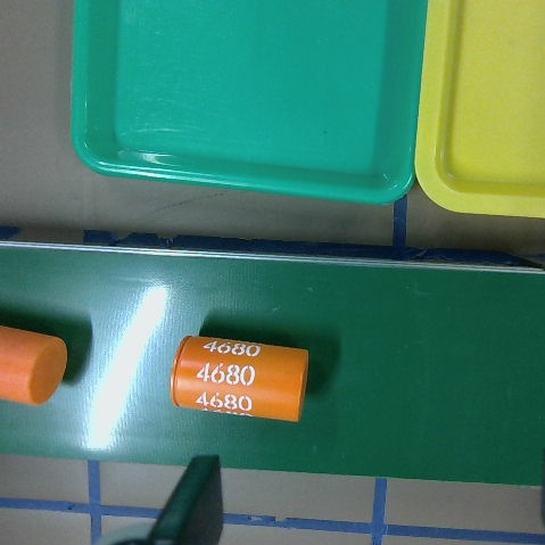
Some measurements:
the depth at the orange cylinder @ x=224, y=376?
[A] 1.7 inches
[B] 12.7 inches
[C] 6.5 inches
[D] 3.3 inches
[B]
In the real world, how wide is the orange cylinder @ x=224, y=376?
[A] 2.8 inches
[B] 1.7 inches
[B]
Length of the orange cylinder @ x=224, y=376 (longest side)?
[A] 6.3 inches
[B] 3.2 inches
[B]
